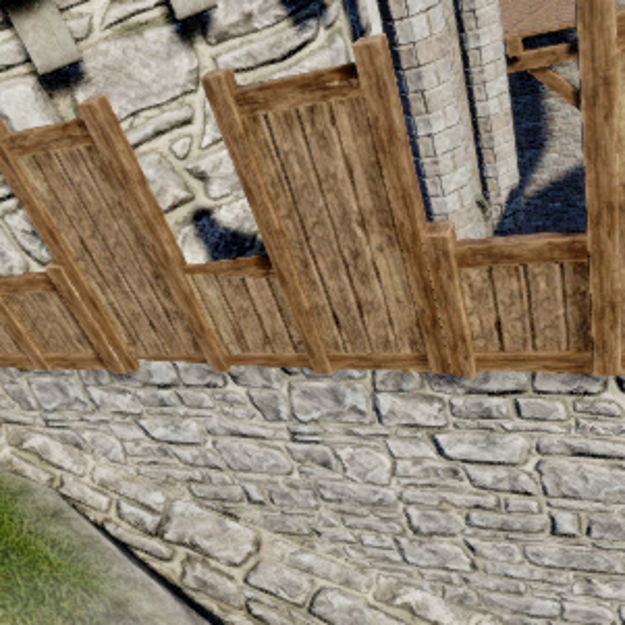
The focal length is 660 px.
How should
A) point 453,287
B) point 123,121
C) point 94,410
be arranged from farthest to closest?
point 94,410
point 123,121
point 453,287

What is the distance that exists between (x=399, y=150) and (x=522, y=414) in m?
2.12

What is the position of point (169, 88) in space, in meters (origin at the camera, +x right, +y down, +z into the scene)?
(-1.11, -1.73, 5.51)

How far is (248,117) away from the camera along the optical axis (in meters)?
4.06

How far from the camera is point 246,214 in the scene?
616cm

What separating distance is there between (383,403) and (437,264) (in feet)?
4.80

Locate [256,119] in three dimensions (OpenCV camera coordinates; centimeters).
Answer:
(-31, -110, 404)

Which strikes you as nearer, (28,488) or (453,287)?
(453,287)

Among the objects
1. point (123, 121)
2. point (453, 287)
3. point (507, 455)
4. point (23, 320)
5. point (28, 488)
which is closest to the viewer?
point (453, 287)

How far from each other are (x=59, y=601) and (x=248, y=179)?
4.72m

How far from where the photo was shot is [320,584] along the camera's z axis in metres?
6.91

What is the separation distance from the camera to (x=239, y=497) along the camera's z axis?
674 cm

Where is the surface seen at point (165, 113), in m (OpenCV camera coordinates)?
(-1.15, -1.55, 5.57)

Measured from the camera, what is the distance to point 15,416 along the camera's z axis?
7.32 m

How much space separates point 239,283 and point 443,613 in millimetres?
4221

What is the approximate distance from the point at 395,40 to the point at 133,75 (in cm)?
303

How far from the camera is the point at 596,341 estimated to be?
13.2ft

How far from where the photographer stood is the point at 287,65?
581cm

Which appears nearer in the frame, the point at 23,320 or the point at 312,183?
the point at 312,183

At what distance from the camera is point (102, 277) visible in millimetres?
5388

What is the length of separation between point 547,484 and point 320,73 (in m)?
3.42

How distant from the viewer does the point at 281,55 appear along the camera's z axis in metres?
5.74

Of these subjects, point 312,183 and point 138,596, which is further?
point 138,596
